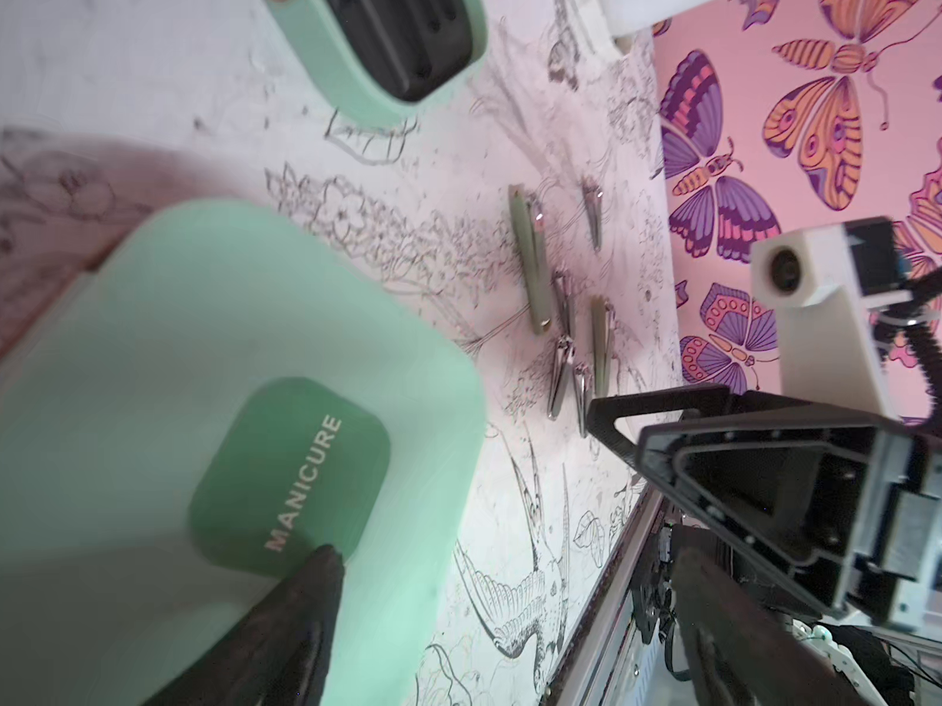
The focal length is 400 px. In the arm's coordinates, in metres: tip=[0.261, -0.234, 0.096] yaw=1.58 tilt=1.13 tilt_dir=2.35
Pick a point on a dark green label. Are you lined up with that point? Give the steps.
Dark green label: at (285, 493)
Spot straight below the gripper: (328, 532)
Gap right in the image: about -0.033 m
Gap up in the image: about 0.018 m
Image right, in the arm's axes = (cos(yaw), sin(yaw)) = (cos(1.58), sin(1.58)) = (-0.009, 1.000)
Image up, in the arm's axes = (-sin(yaw), cos(yaw)) = (-1.000, -0.009)
Move = gap right * image right + gap up * image up = -0.033 * (-0.009, 1.000) + 0.018 * (-1.000, -0.009) = (-0.018, -0.033) m
Goal = tip + move = (0.261, -0.234) + (-0.018, -0.033) = (0.243, -0.267) m
Distance to move = sqrt((-0.018)^2 + (-0.033)^2) = 0.038 m
Lined up (within 0.02 m)? 0.038 >= 0.02, so no
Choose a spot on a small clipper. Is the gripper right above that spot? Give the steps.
Small clipper: at (525, 207)
Spot straight below the gripper: (328, 532)
Gap right in the image: about 0.098 m
Gap up in the image: about 0.157 m
Image right, in the arm's axes = (cos(yaw), sin(yaw)) = (cos(1.58), sin(1.58)) = (-0.009, 1.000)
Image up, in the arm's axes = (-sin(yaw), cos(yaw)) = (-1.000, -0.009)
Move = gap right * image right + gap up * image up = 0.098 * (-0.009, 1.000) + 0.157 * (-1.000, -0.009) = (-0.158, 0.097) m
Goal = tip + move = (0.261, -0.234) + (-0.158, 0.097) = (0.103, -0.137) m
Distance to move = sqrt((-0.158)^2 + 0.097^2) = 0.185 m
Lined up (within 0.02 m)? 0.185 >= 0.02, so no
